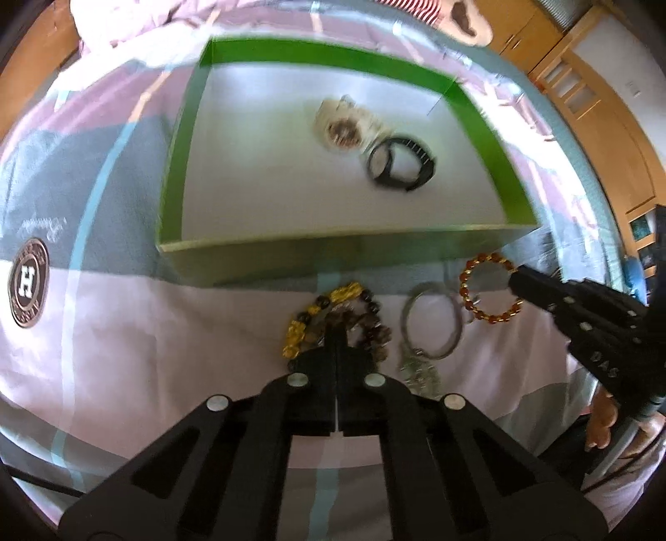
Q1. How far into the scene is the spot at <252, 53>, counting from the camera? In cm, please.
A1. 16.5

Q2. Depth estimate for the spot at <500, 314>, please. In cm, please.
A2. 21.5

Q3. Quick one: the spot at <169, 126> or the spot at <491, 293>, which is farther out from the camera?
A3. spot at <491, 293>

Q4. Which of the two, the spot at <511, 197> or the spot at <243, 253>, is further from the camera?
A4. spot at <511, 197>

